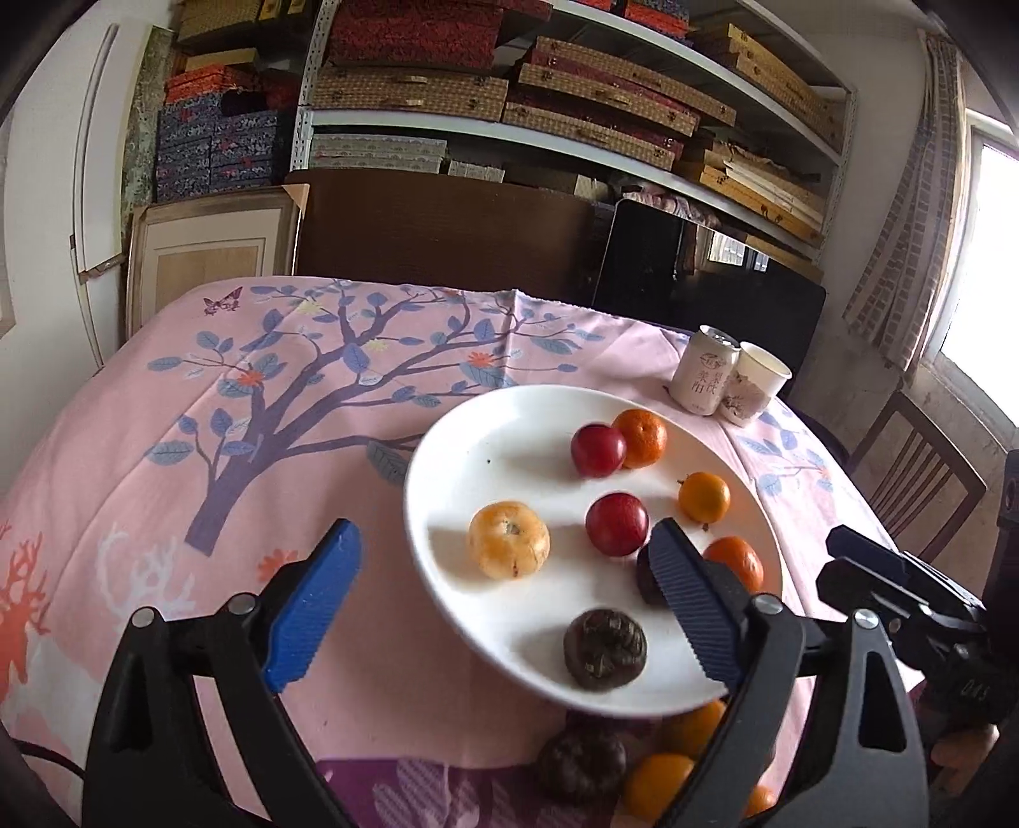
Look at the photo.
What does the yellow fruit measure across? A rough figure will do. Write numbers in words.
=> four centimetres
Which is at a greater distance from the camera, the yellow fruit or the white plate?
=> the white plate
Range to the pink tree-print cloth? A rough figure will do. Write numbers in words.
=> twenty-seven centimetres
